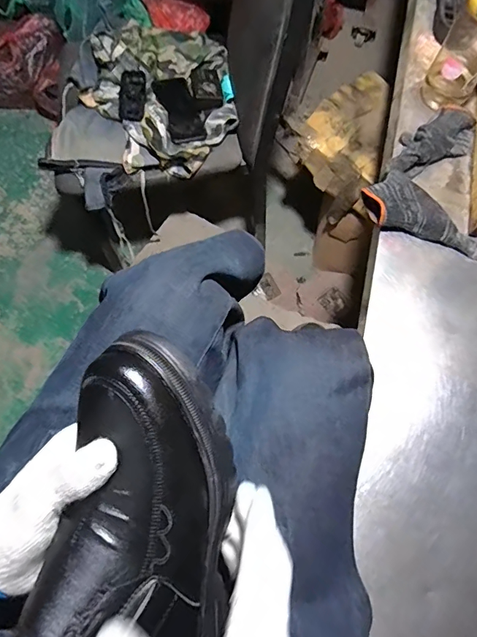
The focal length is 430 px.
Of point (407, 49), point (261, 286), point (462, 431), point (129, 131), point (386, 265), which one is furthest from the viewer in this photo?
point (261, 286)

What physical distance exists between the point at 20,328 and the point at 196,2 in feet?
3.784

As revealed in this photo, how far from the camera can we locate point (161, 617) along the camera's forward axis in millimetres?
285

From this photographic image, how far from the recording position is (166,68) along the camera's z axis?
0.989 m

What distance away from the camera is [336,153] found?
995mm

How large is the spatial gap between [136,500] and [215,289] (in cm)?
22.8

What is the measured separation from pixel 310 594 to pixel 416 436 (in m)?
0.227

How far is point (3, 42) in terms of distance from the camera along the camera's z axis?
1442 millimetres

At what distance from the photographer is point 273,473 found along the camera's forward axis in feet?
1.271

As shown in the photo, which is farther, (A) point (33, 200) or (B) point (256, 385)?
(A) point (33, 200)

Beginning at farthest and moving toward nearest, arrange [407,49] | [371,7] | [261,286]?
1. [371,7]
2. [261,286]
3. [407,49]

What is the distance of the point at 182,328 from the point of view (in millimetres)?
421

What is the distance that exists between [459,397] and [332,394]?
228mm

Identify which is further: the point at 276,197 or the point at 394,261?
the point at 276,197

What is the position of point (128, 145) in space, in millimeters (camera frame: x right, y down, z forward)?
(-234, -370, 928)

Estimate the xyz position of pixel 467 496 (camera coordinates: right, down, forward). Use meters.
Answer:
(0.268, 0.208, 0.494)

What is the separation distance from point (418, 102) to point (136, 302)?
0.594 meters

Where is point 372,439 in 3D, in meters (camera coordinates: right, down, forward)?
(0.165, 0.148, 0.523)

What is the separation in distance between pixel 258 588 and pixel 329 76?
78.00 inches

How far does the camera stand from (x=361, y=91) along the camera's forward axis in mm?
1080

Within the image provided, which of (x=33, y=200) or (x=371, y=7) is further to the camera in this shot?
(x=371, y=7)

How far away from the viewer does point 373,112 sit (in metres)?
1.025

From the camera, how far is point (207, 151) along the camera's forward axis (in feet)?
3.156
